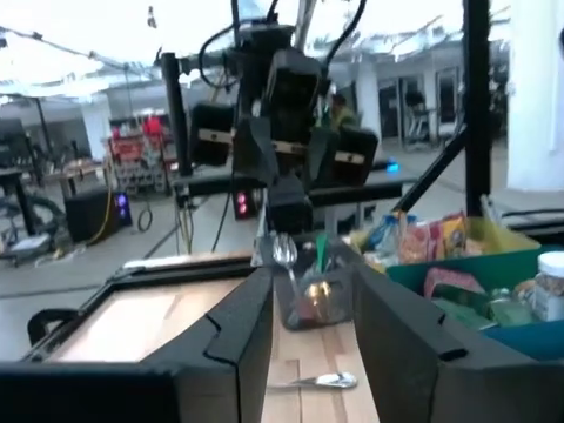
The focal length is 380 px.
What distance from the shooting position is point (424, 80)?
15.483 feet

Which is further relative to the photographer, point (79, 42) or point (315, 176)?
point (79, 42)

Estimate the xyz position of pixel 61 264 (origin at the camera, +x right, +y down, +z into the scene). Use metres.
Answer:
(-2.224, 0.540, 3.793)

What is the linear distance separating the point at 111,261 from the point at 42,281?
59.8 centimetres

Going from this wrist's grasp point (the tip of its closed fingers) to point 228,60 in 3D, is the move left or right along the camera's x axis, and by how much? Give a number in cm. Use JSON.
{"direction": "left", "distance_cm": 7.0}

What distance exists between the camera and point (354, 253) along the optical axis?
56.9 centimetres

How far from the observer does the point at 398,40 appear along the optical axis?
4.578 meters

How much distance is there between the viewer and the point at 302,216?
0.719 meters

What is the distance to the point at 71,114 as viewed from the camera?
4.754 meters

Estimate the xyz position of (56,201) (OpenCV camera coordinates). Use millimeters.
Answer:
(-2825, -124, 4727)

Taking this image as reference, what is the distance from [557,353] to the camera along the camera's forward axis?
0.370 meters

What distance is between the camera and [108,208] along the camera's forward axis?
4564 millimetres

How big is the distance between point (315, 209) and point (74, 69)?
4.859 m

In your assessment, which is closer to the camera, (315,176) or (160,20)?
(315,176)

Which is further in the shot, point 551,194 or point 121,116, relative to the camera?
point 121,116

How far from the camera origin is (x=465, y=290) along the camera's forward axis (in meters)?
0.454

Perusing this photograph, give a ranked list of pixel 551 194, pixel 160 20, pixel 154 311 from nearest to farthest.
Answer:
pixel 154 311
pixel 551 194
pixel 160 20

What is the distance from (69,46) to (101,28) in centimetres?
46.1

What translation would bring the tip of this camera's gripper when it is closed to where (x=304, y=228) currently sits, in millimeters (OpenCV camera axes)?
(34, 13, 621)

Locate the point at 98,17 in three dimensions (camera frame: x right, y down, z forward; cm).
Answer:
(-217.9, -230.1, 447.6)

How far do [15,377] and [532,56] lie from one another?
4501 mm

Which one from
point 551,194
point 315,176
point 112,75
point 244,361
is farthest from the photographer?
point 112,75

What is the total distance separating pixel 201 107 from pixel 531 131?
4235 mm

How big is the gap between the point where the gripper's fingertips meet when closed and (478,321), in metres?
0.362

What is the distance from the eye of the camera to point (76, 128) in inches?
189.08

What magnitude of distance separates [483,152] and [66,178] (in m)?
4.855

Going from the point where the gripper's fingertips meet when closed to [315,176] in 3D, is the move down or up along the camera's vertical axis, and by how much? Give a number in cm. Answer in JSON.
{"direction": "up", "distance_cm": 5.2}
